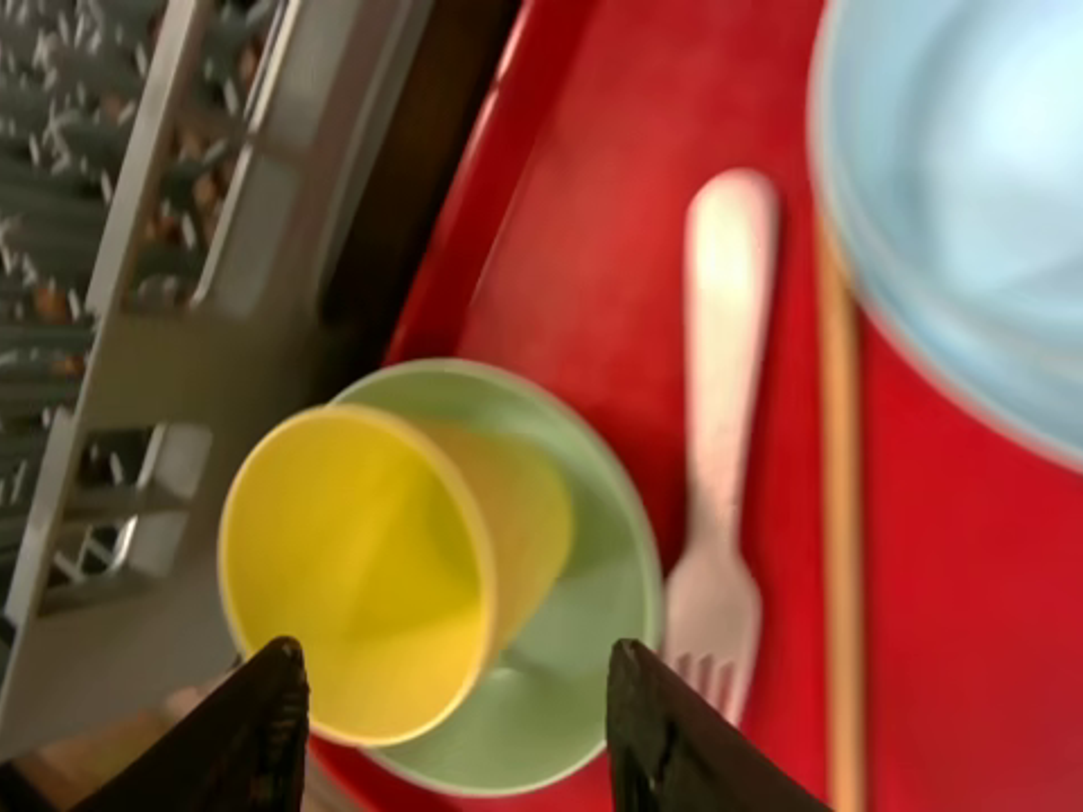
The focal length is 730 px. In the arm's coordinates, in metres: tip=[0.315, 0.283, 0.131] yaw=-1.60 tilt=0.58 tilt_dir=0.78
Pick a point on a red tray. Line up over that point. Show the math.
Red tray: at (1027, 560)
Where the gripper would land: (636, 522)
Offset right in the image ~ 0.090 m
Offset up in the image ~ -0.005 m
Image right, in the arm's axes = (cos(yaw), sin(yaw)) = (cos(-1.60), sin(-1.60)) = (-0.029, -1.000)
Image up, in the arm's axes = (-sin(yaw), cos(yaw)) = (1.000, -0.029)
Move = offset right * image right + offset up * image up = 0.090 * (-0.029, -1.000) + (-0.005) * (1.000, -0.029) = (-0.008, -0.090) m
Target = tip + move = (0.315, 0.283) + (-0.008, -0.090) = (0.307, 0.193) m
Distance to move = sqrt((-0.008)**2 + (-0.090)**2) = 0.090 m
Lined up already (within 0.02 m)? 0.090 >= 0.02, so no
